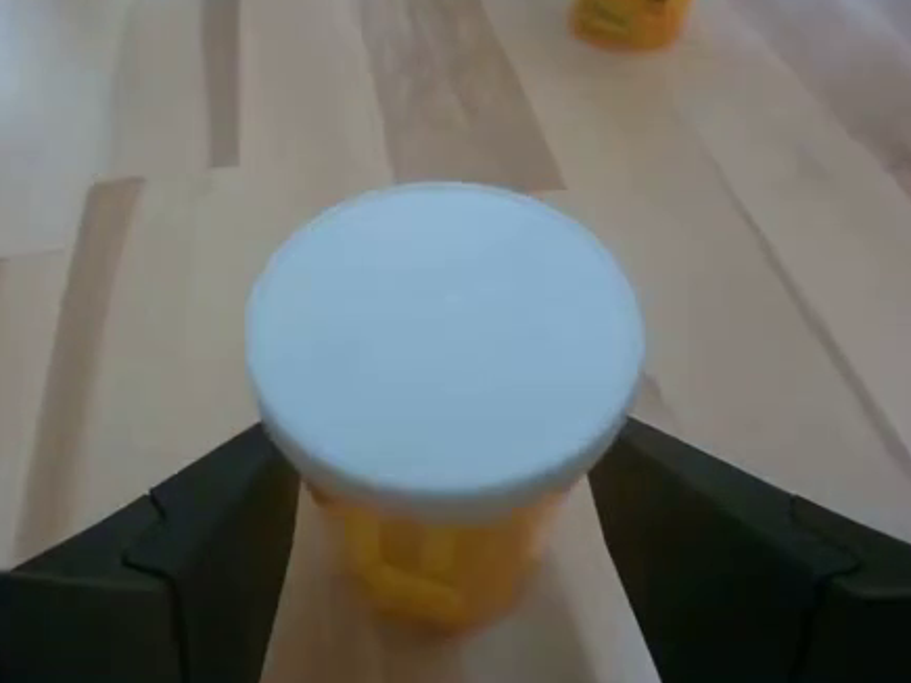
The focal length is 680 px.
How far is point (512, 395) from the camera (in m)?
0.069
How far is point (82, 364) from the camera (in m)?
0.154
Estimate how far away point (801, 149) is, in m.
0.191
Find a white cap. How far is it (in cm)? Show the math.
Position in the image: (446, 322)
Edge pixels: (247, 350), (642, 350)
Apparent size = 642 - 247 = 395 px
Actual size: about 4.2 cm
Distance from the camera = focal length * actual size / apparent size = 680 * 4.2 / 395 = 7.2 cm
